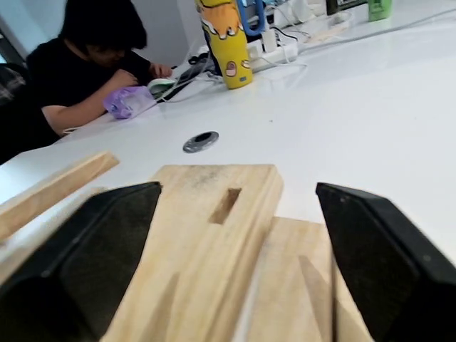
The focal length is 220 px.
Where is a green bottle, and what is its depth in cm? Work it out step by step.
Pixel: (377, 14)
Opposite edges: (369, 10), (390, 10)
Apparent size = 390 - 369 = 21 px
Real size: about 5.6 cm
Distance from the camera = focal length * real size / apparent size = 220 * 5.6 / 21 = 58.7 cm
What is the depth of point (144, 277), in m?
0.13
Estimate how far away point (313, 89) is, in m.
0.35
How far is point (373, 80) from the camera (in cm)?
30.3
